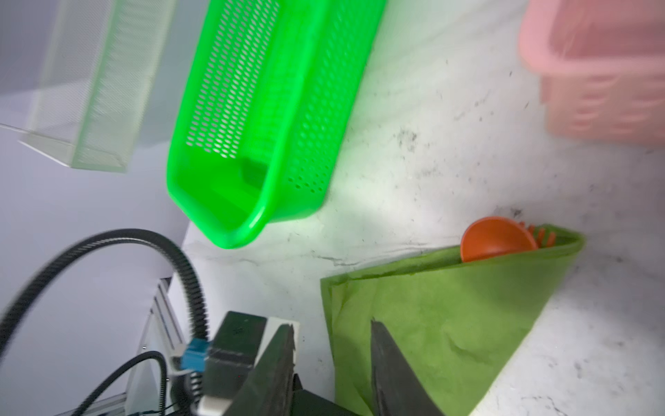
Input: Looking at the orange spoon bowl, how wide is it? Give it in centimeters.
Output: approximately 2.3 centimeters
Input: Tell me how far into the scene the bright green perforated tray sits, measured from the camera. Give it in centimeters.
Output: approximately 36.5 centimeters
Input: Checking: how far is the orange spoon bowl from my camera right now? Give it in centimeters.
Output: approximately 14.5 centimeters
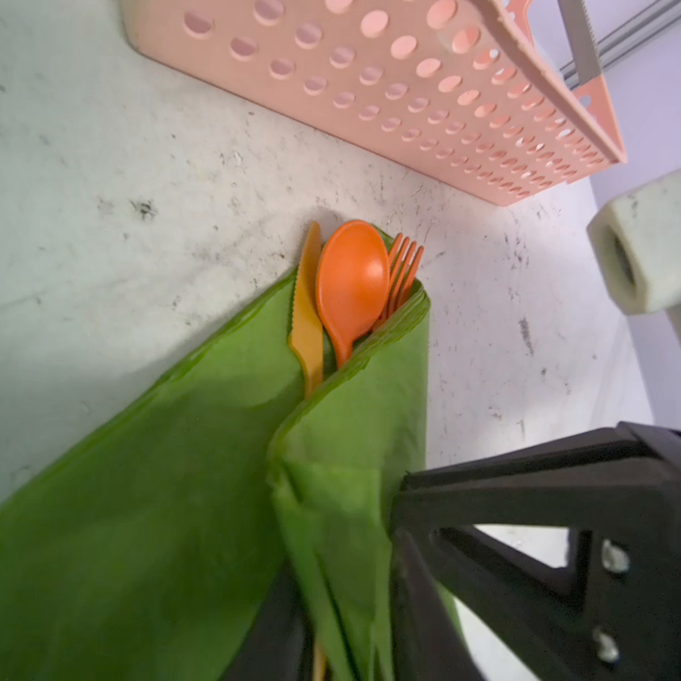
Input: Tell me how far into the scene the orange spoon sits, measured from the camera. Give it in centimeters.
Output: approximately 15.3 centimeters
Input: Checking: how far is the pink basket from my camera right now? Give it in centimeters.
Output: approximately 14.9 centimeters
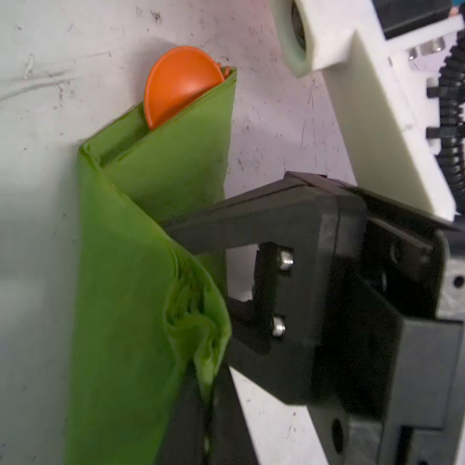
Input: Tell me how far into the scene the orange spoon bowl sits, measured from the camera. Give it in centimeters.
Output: approximately 15.9 centimeters
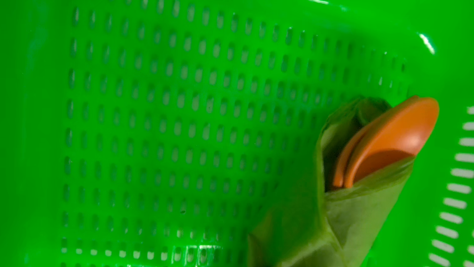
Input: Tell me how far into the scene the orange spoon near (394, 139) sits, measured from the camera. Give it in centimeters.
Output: approximately 8.4 centimeters
